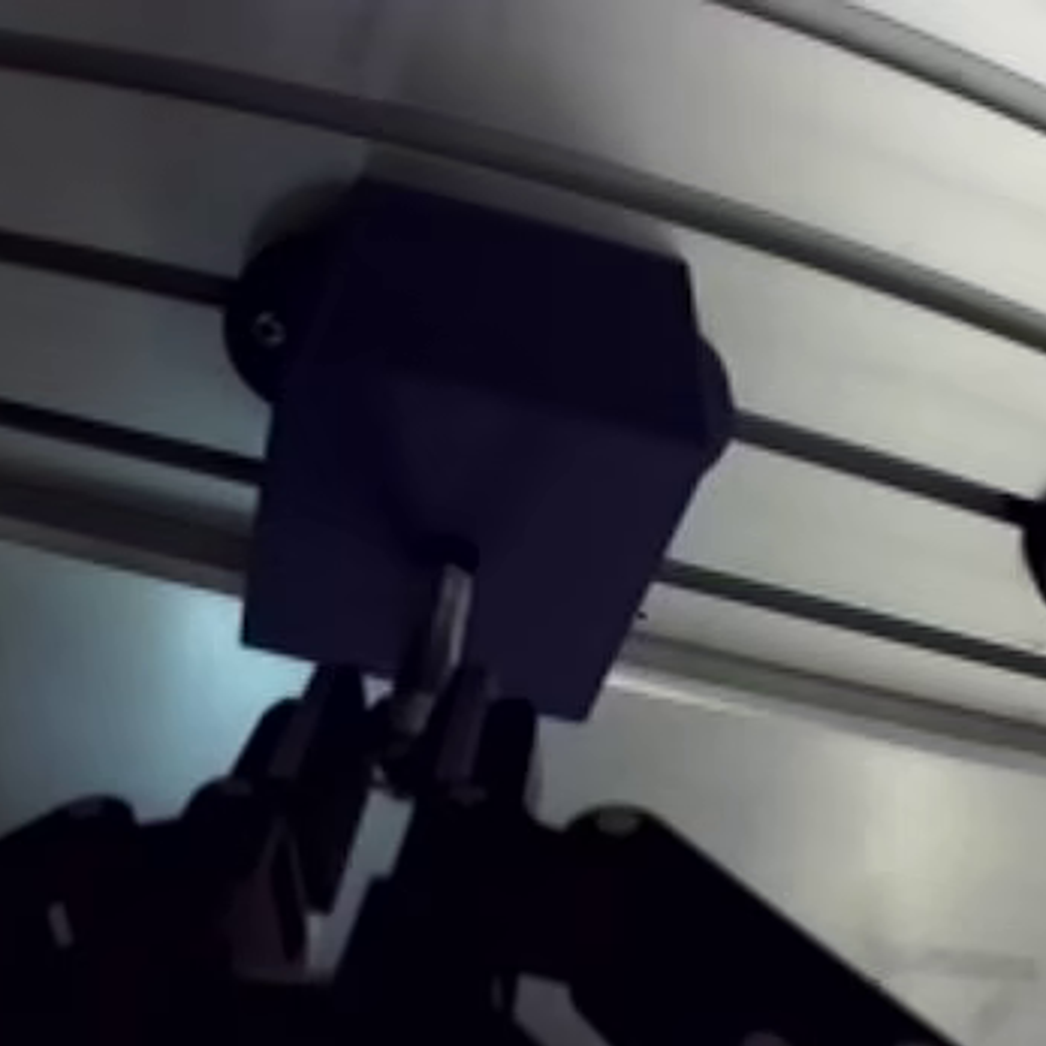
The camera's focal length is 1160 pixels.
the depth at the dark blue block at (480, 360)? The depth is 19.6 cm.
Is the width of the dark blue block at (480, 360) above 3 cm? Yep.
